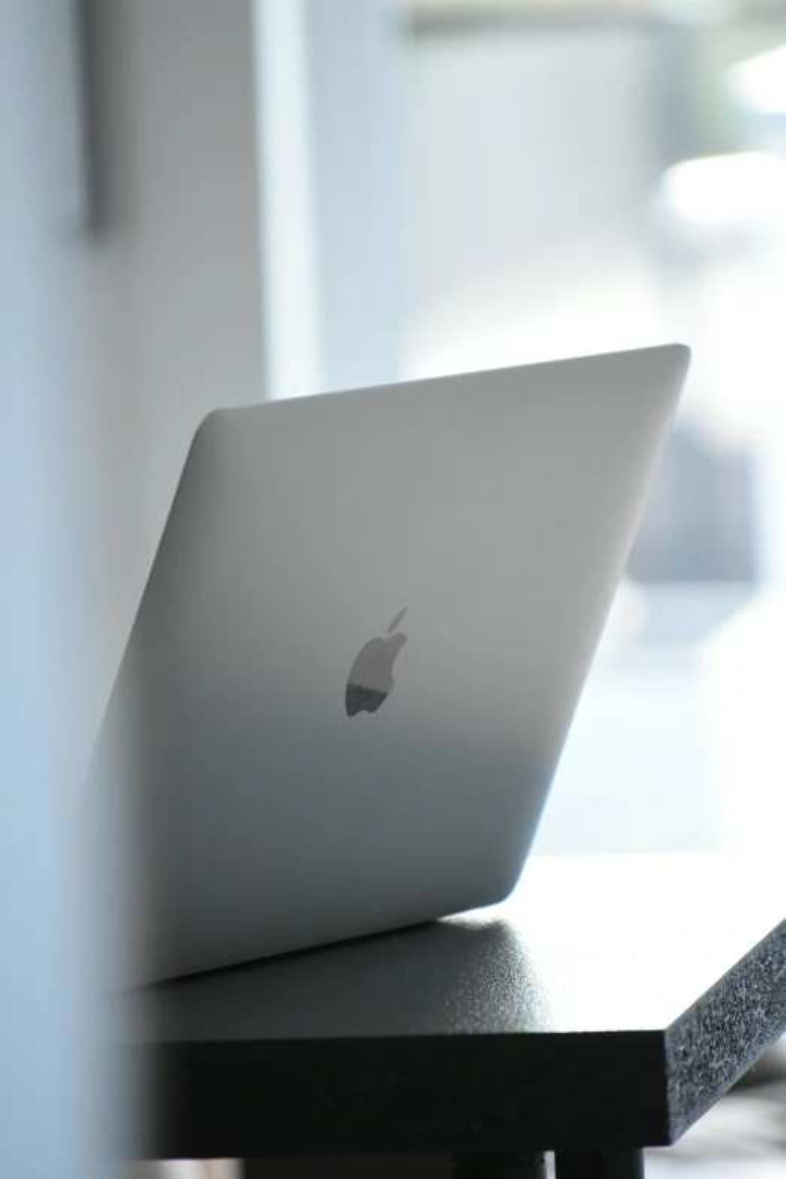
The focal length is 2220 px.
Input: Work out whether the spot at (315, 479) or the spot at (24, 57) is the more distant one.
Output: spot at (315, 479)
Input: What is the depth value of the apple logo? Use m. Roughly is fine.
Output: 0.77
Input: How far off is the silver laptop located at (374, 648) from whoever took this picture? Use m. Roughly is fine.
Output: 0.77
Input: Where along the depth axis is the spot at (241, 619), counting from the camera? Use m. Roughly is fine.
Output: 0.73
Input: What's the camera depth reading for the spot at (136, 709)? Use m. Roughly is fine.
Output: 0.71
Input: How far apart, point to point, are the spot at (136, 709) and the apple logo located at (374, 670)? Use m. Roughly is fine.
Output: 0.10
